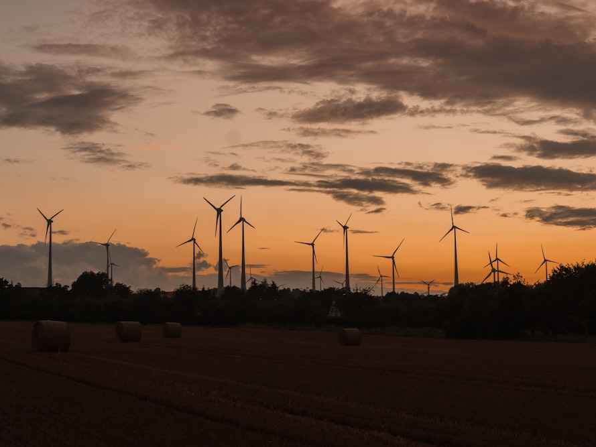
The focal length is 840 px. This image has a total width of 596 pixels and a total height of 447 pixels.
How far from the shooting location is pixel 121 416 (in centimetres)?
2068

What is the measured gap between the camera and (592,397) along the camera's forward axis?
1053 inches

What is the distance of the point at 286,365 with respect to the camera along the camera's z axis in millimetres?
37972

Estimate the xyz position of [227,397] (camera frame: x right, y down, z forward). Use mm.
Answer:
(-2055, 5091, 24620)

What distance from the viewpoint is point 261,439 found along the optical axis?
58.7 feet

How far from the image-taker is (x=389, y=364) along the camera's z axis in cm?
3982

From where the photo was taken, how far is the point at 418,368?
122 ft

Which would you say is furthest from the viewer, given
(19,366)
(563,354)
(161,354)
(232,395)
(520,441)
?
(563,354)

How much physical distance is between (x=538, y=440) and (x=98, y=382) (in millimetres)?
15409

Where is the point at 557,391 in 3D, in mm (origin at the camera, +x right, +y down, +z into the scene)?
(8662, 5620, 28096)

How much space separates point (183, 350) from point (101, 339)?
18324 mm

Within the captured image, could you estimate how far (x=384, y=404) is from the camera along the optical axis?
931 inches

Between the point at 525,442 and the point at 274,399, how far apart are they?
28.0 ft

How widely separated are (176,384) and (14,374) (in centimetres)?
730

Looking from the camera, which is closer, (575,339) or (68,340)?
(68,340)

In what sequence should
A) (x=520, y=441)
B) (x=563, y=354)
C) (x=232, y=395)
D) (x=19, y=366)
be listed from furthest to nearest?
(x=563, y=354) > (x=19, y=366) > (x=232, y=395) > (x=520, y=441)

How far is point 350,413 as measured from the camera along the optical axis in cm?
2165

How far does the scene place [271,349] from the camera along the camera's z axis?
172 ft

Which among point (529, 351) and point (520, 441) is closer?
point (520, 441)

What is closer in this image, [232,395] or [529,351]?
[232,395]

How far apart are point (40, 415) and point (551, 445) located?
39.6 ft

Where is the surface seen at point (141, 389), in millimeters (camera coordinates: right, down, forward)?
(-4804, 5115, 25947)

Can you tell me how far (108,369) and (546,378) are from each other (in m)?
17.3
